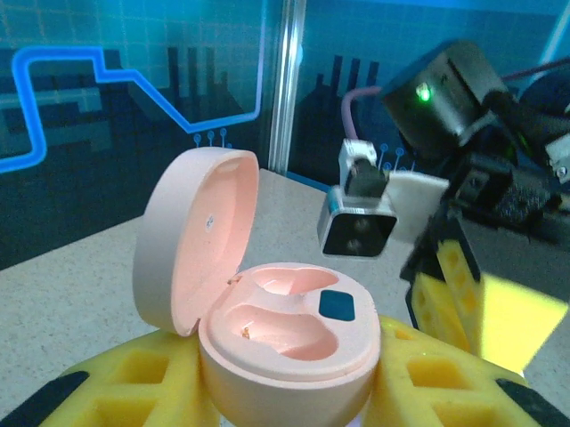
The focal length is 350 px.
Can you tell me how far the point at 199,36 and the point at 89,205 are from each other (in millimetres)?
356

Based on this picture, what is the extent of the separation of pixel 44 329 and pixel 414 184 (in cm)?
45.0

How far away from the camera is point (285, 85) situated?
83.5 cm

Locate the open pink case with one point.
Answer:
[285,347]

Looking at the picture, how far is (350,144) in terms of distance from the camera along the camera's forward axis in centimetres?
22.1

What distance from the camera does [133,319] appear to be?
0.440m

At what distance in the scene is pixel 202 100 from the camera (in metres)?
0.682

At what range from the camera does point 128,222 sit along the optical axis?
0.636 m

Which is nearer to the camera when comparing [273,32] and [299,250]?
[299,250]

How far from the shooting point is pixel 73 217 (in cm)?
55.5

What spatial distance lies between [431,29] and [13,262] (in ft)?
2.622

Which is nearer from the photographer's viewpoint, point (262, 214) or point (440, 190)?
point (440, 190)

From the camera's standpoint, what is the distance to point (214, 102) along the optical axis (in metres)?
0.710

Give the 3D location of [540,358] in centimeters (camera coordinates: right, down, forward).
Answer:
(33.4, 19.1, 44.9)

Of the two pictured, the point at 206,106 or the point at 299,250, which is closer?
the point at 299,250

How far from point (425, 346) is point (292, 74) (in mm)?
832

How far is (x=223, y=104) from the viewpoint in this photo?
0.730 metres

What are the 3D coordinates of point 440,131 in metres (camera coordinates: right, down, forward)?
(0.108, -0.057, 0.239)
